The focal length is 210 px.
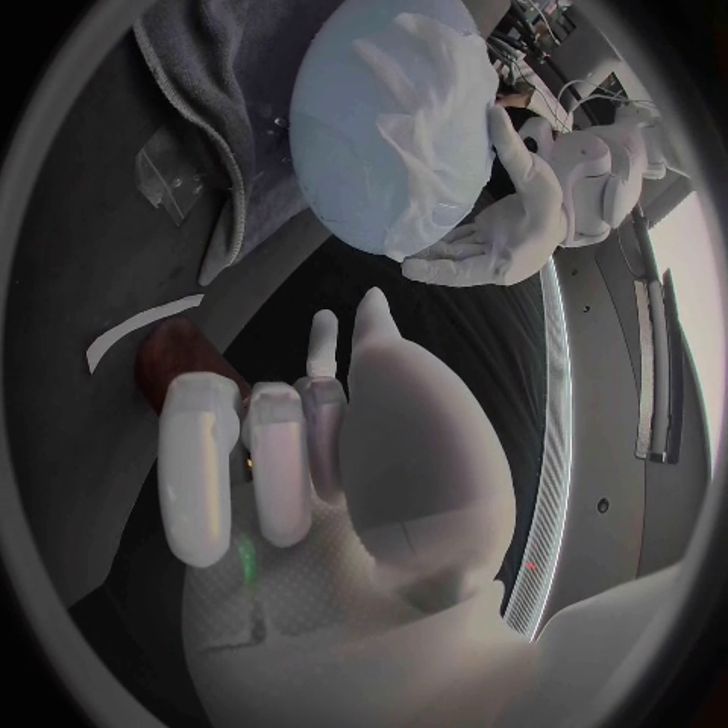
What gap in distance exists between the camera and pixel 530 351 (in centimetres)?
127.6

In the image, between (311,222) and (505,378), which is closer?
(311,222)

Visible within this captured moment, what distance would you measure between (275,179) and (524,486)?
156.6 cm

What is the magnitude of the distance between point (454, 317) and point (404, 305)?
0.325 m

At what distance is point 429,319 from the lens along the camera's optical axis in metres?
0.936

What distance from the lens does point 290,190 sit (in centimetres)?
20.2

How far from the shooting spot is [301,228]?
28.3 centimetres

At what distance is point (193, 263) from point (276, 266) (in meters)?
0.158

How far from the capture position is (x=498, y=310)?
1.208 m

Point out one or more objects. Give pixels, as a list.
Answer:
- narrow white strip (138, 323)
- dark brown holder (173, 372)

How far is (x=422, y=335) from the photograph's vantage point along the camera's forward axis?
895mm

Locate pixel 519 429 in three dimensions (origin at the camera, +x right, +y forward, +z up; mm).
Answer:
(1014, 1028, -335)

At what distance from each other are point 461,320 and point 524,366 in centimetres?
68.0

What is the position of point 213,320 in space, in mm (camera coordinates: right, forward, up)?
(-187, 222, 44)

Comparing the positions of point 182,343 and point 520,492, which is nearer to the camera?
point 182,343

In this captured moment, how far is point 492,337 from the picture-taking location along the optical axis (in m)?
1.107

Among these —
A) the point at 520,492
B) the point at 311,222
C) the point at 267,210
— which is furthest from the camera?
the point at 520,492

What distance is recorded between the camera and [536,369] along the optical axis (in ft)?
4.135
